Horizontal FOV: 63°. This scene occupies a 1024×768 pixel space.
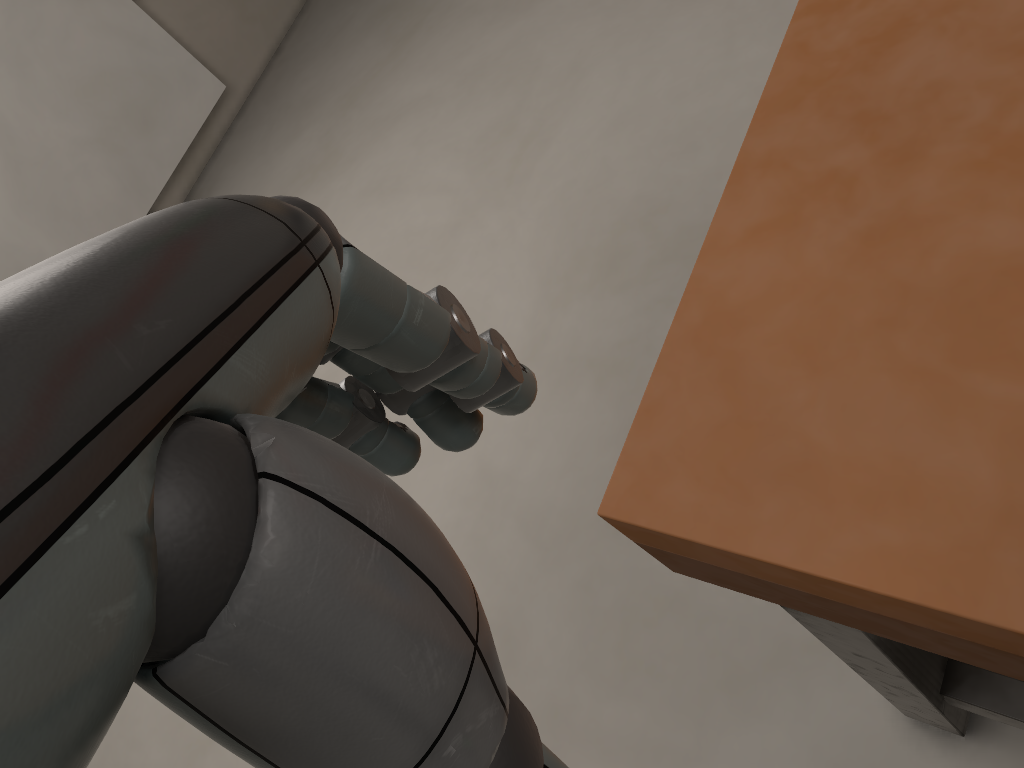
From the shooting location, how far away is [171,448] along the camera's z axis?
0.09 m

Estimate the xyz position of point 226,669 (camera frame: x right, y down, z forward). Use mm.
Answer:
(-29, 29, 85)

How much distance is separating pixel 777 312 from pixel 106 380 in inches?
19.27

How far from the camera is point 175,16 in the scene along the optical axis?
3.01m

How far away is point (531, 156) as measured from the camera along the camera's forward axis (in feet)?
6.77

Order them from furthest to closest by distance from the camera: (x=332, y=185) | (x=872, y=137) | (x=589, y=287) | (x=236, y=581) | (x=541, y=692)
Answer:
(x=332, y=185)
(x=589, y=287)
(x=541, y=692)
(x=872, y=137)
(x=236, y=581)

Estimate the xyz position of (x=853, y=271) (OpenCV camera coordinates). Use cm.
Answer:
(20.8, -6.8, 50.6)

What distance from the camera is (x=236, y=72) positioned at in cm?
321.3

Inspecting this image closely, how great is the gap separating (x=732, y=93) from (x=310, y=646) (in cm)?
187.5

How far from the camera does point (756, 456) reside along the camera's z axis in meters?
0.48

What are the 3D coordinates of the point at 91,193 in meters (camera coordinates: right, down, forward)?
(-1.436, -0.651, 2.846)

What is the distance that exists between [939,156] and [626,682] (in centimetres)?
98.8

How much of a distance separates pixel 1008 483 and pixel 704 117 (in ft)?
5.01

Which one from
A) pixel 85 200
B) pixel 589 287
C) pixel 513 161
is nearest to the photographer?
pixel 589 287

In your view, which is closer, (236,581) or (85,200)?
(236,581)

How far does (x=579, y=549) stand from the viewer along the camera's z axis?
1.45 metres

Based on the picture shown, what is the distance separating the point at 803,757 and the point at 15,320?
4.010 ft

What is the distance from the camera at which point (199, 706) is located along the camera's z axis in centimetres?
8.8

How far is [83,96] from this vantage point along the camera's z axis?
278.9 centimetres

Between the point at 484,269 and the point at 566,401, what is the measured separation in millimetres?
480

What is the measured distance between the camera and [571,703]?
4.342ft

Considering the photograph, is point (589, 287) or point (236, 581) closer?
point (236, 581)

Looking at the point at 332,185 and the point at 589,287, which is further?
the point at 332,185
